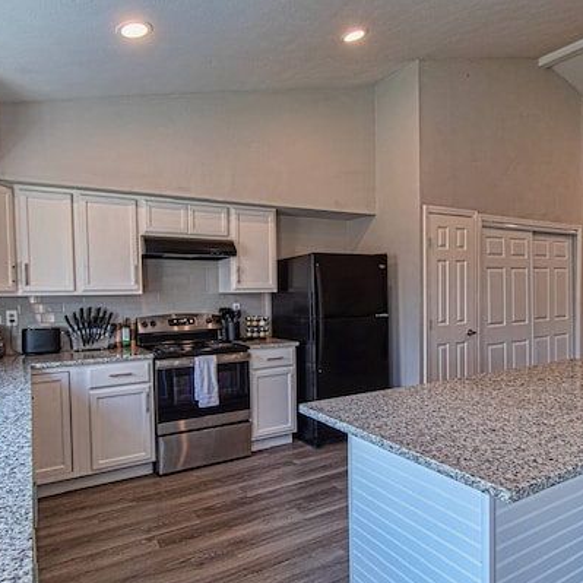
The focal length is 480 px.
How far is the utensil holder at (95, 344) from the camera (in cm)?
373.6
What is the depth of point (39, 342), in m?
3.490
